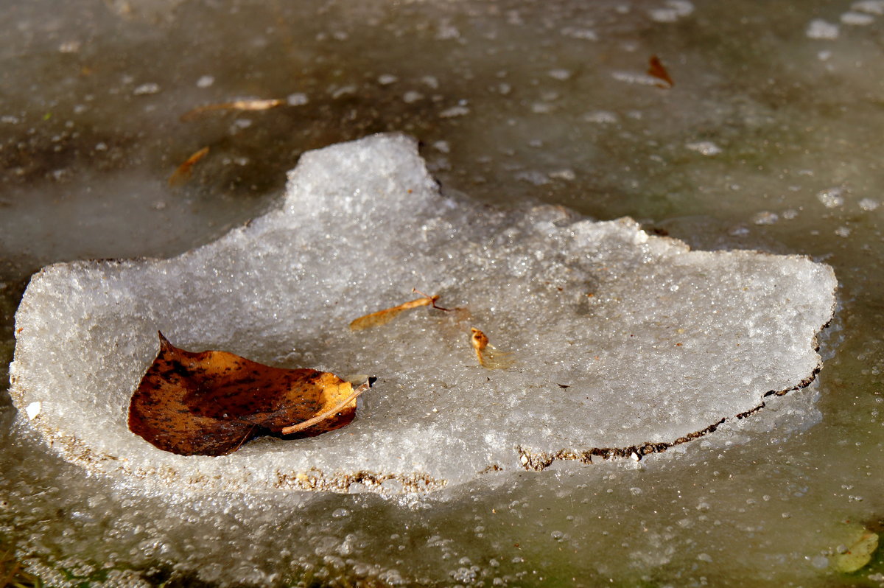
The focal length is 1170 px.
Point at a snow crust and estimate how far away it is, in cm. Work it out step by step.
Pixel: (432, 394)
Opposite edges: (17, 345), (827, 320)
Size in pixels = √((827 - 17)² + (345 - 320)²) = 810 px
True size ≈ 24.0 cm
Distance from the camera = focal length × true size / size in pixels = 1170 × 24.0 / 810 = 34.7 cm
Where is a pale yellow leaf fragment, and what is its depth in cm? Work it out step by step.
Pixel: (233, 107)
Opposite edges: (181, 115), (284, 101)
Size in pixels = √((284 - 181)² + (115 - 101)²) = 104 px
True size ≈ 4.1 cm
Distance from the camera = focal length × true size / size in pixels = 1170 × 4.1 / 104 = 46.1 cm
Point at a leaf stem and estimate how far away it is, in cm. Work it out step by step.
Pixel: (326, 413)
Opposite edges: (283, 434), (370, 386)
Size in pixels = √((370 - 283)² + (434 - 386)²) = 99 px
True size ≈ 2.7 cm
Distance from the camera = focal length × true size / size in pixels = 1170 × 2.7 / 99 = 31.9 cm
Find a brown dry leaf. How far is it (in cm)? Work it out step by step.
Pixel: (231, 401)
Opposite edges: (129, 404), (355, 401)
Size in pixels = √((355 - 129)² + (404 - 401)²) = 226 px
True size ≈ 6.3 cm
Distance from the camera = focal length × true size / size in pixels = 1170 × 6.3 / 226 = 32.6 cm
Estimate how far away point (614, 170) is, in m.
0.409
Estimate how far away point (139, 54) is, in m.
0.501
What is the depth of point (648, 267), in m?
0.365
